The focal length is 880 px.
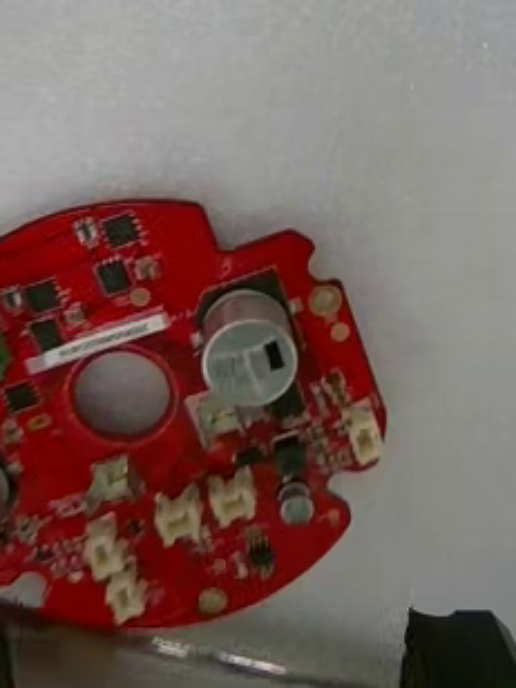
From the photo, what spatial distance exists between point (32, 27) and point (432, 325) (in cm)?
9.5

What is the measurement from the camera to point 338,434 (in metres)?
0.17

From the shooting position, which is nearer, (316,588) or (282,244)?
(282,244)

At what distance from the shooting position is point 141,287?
6.27 inches

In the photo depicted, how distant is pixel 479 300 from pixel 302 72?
59 mm

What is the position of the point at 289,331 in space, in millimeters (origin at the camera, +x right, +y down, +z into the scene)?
(5, -2, 152)

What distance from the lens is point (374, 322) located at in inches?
6.90

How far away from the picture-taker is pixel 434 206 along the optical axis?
16.3cm

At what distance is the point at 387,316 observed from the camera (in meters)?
0.17

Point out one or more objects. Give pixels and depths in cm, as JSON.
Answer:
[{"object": "round red circuit board", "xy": [121, 400], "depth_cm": 17.1}]

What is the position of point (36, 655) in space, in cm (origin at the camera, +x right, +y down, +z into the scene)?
(-4.9, 6.8, 19.9)

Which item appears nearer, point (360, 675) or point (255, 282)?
point (255, 282)

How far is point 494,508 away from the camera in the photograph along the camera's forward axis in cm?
20.5

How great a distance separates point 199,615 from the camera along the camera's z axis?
19.0cm

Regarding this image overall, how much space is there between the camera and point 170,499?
0.18 meters

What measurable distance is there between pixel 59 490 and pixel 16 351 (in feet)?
0.10

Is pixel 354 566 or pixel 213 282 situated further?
pixel 354 566
